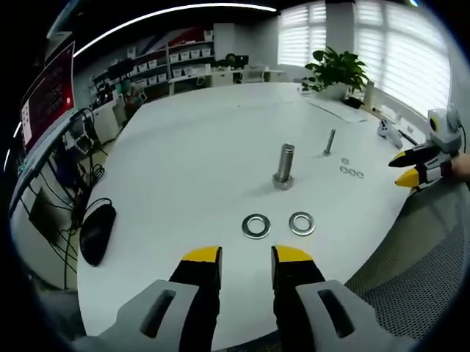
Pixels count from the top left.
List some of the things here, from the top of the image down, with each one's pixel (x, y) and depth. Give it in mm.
white storage bin: [205, 52], 3637 mm
white storage bin: [194, 53], 3558 mm
white storage bin: [184, 56], 3490 mm
white storage bin: [177, 72], 3758 mm
green potted plant: [334, 73], 661 mm
white storage bin: [161, 78], 3656 mm
large metal bolt: [282, 180], 227 mm
metal washer: [248, 219], 196 mm
metal washer: [294, 229], 183 mm

